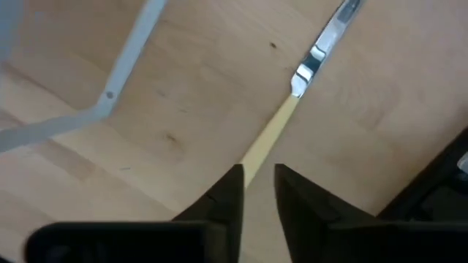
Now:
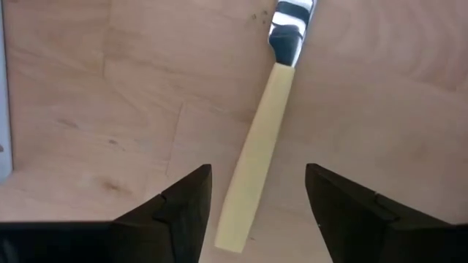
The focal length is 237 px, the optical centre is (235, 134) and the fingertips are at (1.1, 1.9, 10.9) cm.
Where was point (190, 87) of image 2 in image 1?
[243, 94]
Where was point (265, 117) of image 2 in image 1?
[275, 124]
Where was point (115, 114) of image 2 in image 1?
[193, 95]
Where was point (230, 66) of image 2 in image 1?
[266, 89]
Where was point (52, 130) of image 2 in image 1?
[149, 94]
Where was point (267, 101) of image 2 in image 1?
[280, 112]
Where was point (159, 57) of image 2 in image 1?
[232, 73]
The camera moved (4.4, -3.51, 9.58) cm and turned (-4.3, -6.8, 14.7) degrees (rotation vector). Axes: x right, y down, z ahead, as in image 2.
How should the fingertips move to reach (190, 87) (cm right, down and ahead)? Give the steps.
Same point in image 1: (243, 94)
Lens distortion: small
Corrected for the turn = (243, 94) rotated by (4.3, 6.8, -14.7) degrees = (258, 71)
Disparity in x = 258 − 190 = 68 px
Pixels from centre = 258 − 235 = 23 px
Depth = (focal length × move right − pixels from centre × move ahead) ÷ disparity = (237 × 4.4 − 23 × 9.58) ÷ 68 = (1042.8 − 220.34) ÷ 68 = 822.46 ÷ 68 = 12.1 cm
Right of the camera = (x − centre x) × depth ÷ focal length = (190 − 235) × 12.1 ÷ 237 = -2.3 cm
Down from the camera = (y − centre y) × depth ÷ focal length = (87 − 134) × 12.1 ÷ 237 = -2.4 cm
Offset = (right, down, depth) − fingertips = (-2.3, -2.4, 12.1) − (1.1, 1.9, 10.9) = (-3.4, -4.3, 1.2) cm
Would the fingertips close on that exact spot? no
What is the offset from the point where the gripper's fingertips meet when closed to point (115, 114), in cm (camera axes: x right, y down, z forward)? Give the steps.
Same point in image 1: (193, 95)
Lens distortion: small
Corrected for the turn = (193, 95) rotated by (4.3, 6.8, -14.7) degrees = (210, 86)
Disparity in x = 210 − 115 = 95 px
Pixels from centre = 210 − 235 = -25 px
Depth = (focal length × move right − pixels from centre × move ahead) ÷ disparity = (237 × 4.4 − (-25) × 9.58) ÷ 95 = (1042.8 − (-239.5)) ÷ 95 = 1282.3 ÷ 95 = 13.5 cm
Right of the camera = (x − centre x) × depth ÷ focal length = (115 − 235) × 13.5 ÷ 237 = -6.8 cm
Down from the camera = (y − centre y) × depth ÷ focal length = (114 − 134) × 13.5 ÷ 237 = -1.1 cm
Offset = (right, down, depth) − fingertips = (-6.8, -1.1, 13.5) − (1.1, 1.9, 10.9) = (-7.9, -3.0, 2.6) cm
Would the fingertips close on that exact spot? no
